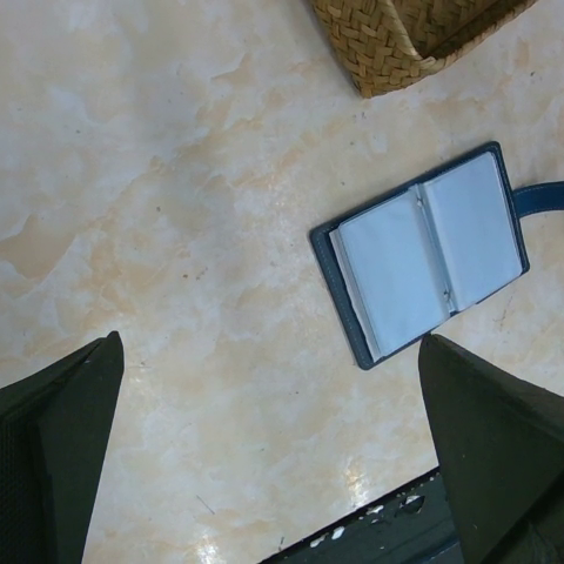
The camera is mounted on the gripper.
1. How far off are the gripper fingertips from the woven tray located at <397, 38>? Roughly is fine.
197mm
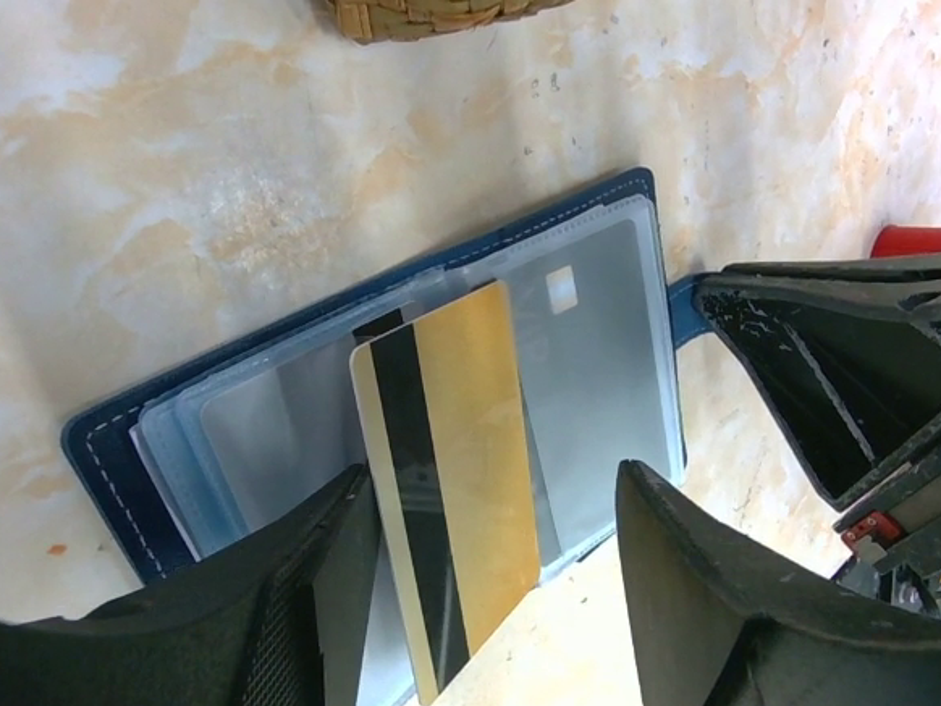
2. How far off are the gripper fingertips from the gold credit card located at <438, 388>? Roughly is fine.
23mm
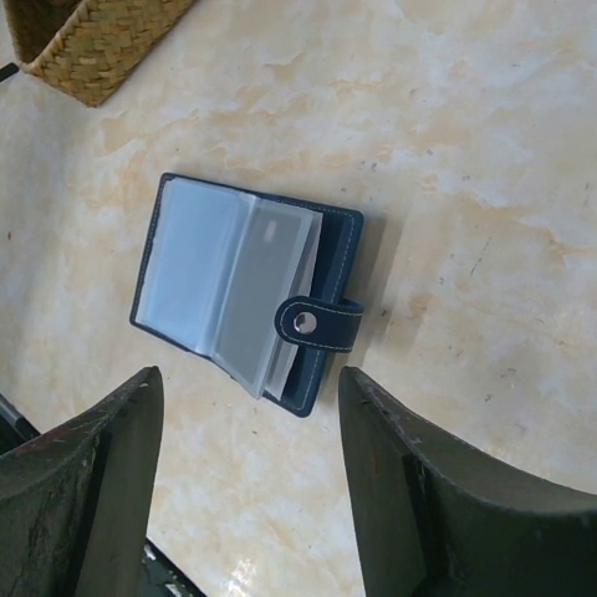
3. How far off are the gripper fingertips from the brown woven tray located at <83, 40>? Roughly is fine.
293mm
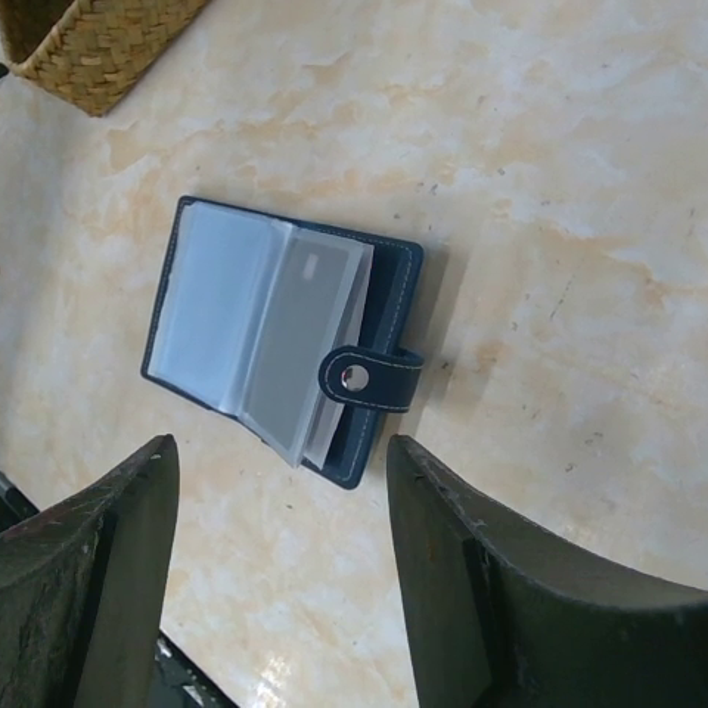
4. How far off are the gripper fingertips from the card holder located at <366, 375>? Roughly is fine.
97mm
